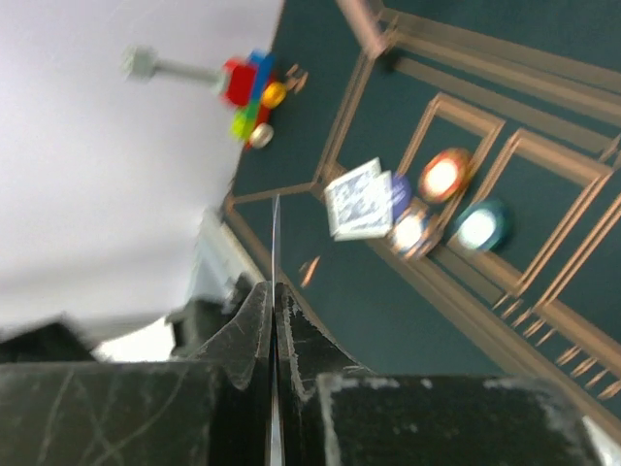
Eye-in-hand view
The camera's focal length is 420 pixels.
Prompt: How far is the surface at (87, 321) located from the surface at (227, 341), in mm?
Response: Approximately 888 millimeters.

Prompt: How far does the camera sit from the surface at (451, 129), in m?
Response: Depth: 0.407 meters.

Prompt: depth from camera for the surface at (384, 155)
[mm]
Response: The camera is 471 millimeters from the surface at (384, 155).

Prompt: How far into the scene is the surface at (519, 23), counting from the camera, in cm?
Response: Looks like 35.7 centimeters.

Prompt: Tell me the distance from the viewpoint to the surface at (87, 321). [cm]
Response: About 83.9 centimeters.

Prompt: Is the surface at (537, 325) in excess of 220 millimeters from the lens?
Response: yes

